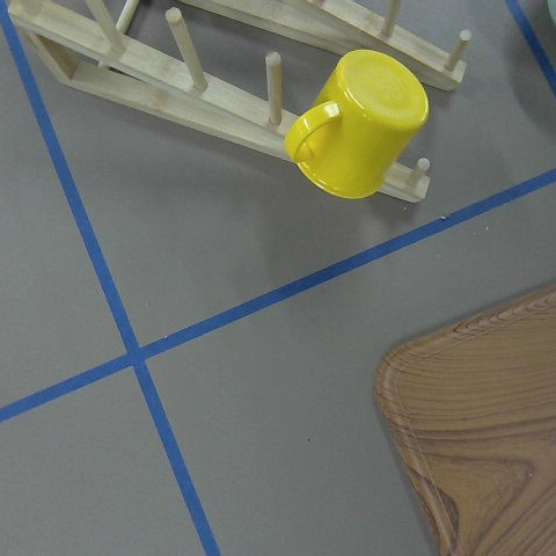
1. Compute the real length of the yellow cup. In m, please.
0.092
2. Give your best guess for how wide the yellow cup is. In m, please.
0.063
